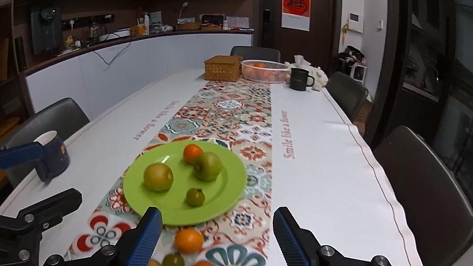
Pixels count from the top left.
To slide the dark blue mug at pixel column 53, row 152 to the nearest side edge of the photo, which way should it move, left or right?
left
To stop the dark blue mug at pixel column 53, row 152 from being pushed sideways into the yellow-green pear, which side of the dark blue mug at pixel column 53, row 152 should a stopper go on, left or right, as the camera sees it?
right
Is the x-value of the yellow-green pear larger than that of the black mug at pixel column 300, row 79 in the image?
no
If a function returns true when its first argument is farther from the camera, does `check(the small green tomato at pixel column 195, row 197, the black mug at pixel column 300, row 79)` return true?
no
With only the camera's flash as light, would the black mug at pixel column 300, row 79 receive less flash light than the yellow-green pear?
yes
